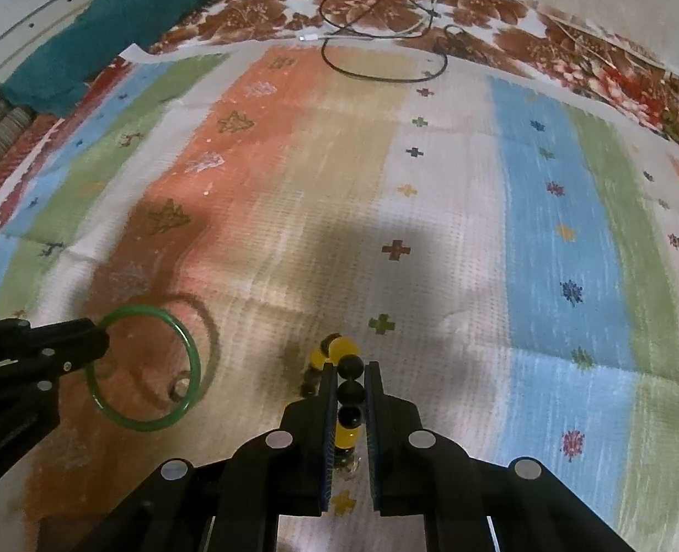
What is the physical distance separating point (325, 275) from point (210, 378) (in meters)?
0.102

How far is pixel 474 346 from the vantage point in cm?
19.8

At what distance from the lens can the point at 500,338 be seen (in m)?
0.199

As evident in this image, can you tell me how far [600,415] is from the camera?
167mm

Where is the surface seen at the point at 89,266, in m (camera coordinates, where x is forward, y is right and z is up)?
(0.238, -0.220, 0.011)

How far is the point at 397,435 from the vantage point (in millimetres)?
79

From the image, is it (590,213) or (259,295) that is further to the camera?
(590,213)

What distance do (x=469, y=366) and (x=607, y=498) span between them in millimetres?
148

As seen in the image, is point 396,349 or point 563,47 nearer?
point 396,349

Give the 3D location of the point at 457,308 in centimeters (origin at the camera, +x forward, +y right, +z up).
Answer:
(21.3, 7.7, -2.1)

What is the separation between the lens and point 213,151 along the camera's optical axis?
0.303m

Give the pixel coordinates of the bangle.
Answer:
(189,352)

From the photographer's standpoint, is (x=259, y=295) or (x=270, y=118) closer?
(x=259, y=295)

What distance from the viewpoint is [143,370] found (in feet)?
0.646

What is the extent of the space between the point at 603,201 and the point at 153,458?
17.67 inches

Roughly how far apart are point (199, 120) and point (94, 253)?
0.621 ft

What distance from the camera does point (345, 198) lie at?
266 mm

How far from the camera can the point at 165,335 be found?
0.691 feet
